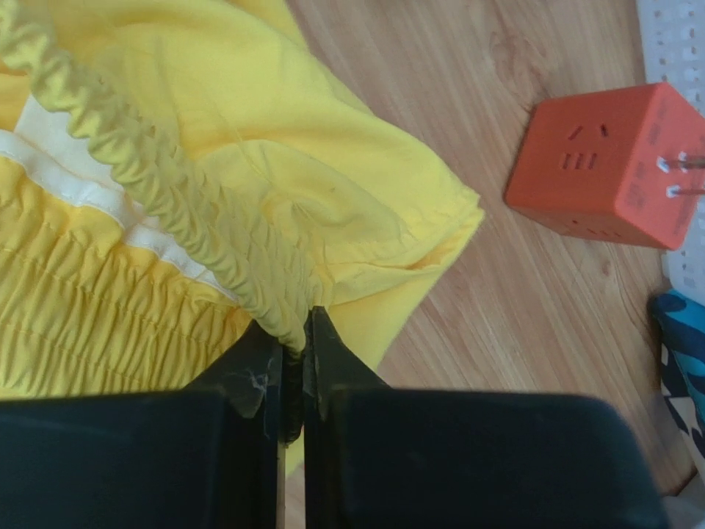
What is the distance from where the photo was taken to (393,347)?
0.796 feet

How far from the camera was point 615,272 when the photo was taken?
1.038 feet

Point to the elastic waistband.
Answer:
[167,188]

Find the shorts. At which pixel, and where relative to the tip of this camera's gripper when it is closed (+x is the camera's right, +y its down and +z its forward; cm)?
[1, 253], offset (-8.6, -2.0, -2.1)

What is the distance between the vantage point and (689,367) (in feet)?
1.01

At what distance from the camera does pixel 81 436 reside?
31 mm

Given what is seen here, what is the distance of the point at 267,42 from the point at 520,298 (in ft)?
0.65

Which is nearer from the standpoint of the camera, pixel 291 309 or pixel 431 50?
pixel 291 309

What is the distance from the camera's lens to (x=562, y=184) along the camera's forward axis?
23.2cm

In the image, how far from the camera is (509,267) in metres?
0.27

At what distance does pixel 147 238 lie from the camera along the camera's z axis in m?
0.14

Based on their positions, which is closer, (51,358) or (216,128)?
(51,358)

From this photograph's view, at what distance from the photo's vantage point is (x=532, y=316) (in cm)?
28.6

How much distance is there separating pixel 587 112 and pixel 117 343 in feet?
0.74

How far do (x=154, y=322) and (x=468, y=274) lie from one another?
6.61 inches

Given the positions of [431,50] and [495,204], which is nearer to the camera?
[431,50]

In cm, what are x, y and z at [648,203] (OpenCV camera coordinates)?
(12.9, -2.7, 22.1)

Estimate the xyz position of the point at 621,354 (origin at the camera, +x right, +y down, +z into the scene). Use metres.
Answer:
(0.176, 0.060, 0.333)

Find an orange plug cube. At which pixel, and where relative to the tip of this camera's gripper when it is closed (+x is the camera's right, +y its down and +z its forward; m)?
(614,165), offset (0.128, -0.059, 0.066)

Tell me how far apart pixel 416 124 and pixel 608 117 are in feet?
0.28
